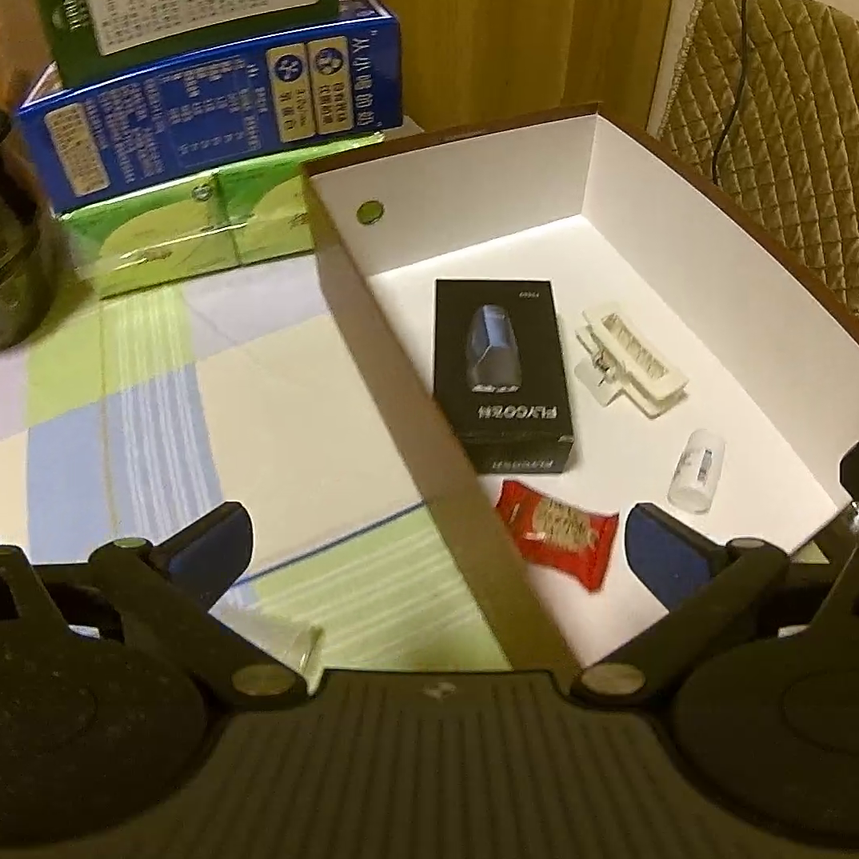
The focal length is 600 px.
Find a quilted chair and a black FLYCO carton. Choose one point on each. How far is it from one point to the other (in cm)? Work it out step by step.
Quilted chair: at (811, 136), depth ≈ 59.1 cm
Black FLYCO carton: at (503, 375), depth ≈ 35.1 cm
Gap across the image ≈ 50.8 cm
Depth gap = 59.1 - 35.1 = 24.0 cm
Straight-line distance = sqrt(gap across the image^2 + depth gap^2) = sqrt(50.8^2 + 24.0^2) = 56.2 cm
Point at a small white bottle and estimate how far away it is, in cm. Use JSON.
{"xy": [697, 470], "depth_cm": 32.9}
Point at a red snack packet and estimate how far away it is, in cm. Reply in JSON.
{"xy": [558, 530], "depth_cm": 30.9}
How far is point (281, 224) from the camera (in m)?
0.457
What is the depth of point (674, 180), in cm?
39.4
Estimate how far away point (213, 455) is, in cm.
36.9
